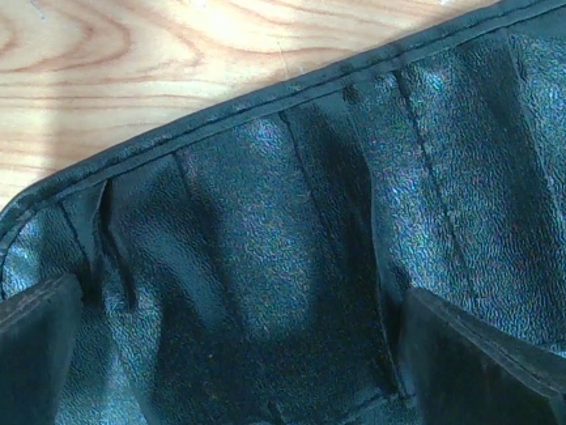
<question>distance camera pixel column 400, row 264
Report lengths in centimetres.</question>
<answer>roughly 14.9 cm</answer>
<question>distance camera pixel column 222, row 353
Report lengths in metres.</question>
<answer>roughly 0.148 m</answer>
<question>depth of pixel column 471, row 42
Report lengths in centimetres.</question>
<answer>roughly 14.7 cm</answer>
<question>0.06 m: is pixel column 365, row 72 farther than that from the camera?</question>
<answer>yes</answer>
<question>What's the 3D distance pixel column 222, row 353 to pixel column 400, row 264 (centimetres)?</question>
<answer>roughly 5.2 cm</answer>
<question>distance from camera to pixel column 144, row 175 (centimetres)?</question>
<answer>roughly 14.3 cm</answer>
